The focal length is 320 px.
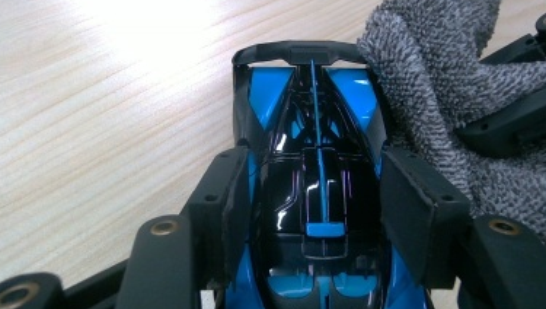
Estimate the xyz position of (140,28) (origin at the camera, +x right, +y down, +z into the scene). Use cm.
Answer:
(-8.2, -7.8, 19.8)

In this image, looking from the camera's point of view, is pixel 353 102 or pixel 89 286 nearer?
pixel 89 286

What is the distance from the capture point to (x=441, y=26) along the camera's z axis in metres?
0.118

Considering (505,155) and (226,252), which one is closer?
(226,252)

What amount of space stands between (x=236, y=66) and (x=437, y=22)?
8.0 cm

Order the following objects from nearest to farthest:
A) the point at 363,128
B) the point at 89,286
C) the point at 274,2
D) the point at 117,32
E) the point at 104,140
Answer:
the point at 89,286, the point at 363,128, the point at 104,140, the point at 117,32, the point at 274,2

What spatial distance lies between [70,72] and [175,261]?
164 millimetres

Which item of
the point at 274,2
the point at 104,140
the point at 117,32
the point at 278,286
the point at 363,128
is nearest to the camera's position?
the point at 278,286

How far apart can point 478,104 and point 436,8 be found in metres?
0.041

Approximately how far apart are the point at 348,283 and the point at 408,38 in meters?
0.094

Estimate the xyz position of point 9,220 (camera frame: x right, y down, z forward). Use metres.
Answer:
(-0.106, 0.027, 0.131)

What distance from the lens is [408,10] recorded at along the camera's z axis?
0.402 feet

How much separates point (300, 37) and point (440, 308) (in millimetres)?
160

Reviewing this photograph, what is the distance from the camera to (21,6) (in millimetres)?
207

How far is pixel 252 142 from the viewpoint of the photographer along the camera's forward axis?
0.104m

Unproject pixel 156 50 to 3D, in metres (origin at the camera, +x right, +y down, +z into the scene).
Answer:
(-0.068, -0.061, 0.187)

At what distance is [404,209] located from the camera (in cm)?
7.7

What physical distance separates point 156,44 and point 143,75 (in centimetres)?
2.6

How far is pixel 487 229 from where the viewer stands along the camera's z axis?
0.201 feet

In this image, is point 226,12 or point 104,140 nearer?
point 104,140

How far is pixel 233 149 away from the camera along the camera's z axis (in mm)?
96

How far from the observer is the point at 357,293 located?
8.2 cm

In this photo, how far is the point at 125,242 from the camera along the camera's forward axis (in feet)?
0.415
